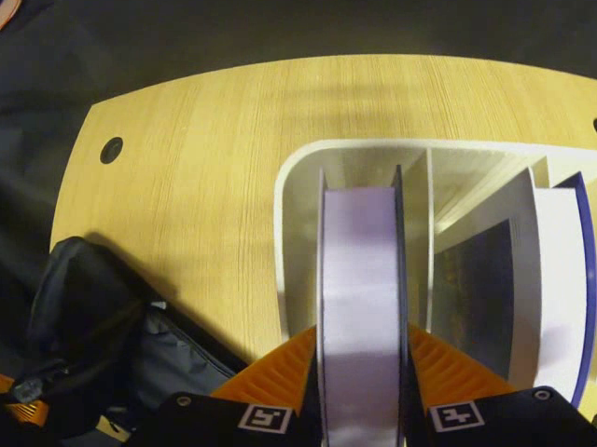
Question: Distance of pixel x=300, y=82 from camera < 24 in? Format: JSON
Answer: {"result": true}

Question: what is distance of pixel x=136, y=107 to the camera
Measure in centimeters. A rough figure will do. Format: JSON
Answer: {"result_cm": 46}

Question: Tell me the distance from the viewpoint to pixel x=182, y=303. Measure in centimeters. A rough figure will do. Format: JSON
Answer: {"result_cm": 35}

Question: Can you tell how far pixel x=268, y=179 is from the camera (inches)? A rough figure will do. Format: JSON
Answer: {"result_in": 14}

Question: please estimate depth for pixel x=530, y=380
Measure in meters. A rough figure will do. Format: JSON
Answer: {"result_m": 0.08}

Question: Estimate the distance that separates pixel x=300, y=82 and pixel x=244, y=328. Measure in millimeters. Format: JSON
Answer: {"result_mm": 378}

